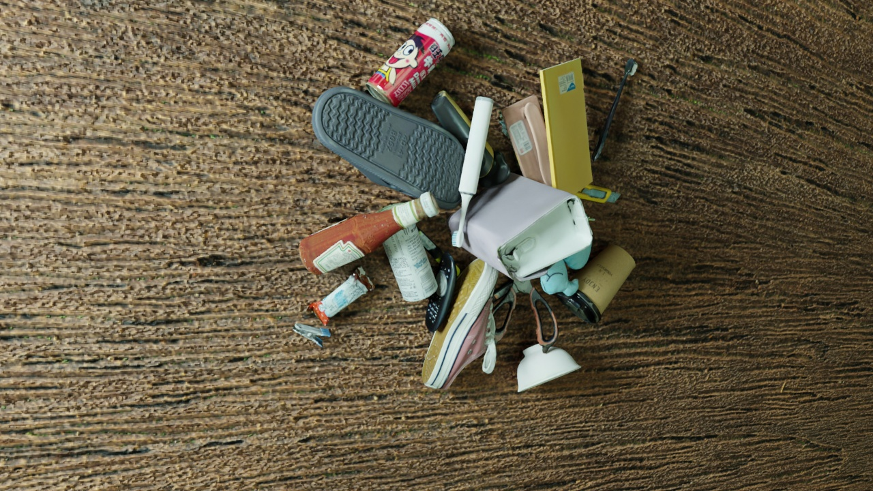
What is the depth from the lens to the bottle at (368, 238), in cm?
88.5
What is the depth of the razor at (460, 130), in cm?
95.4
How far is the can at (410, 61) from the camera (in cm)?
88.3
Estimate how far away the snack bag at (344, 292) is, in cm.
95.4
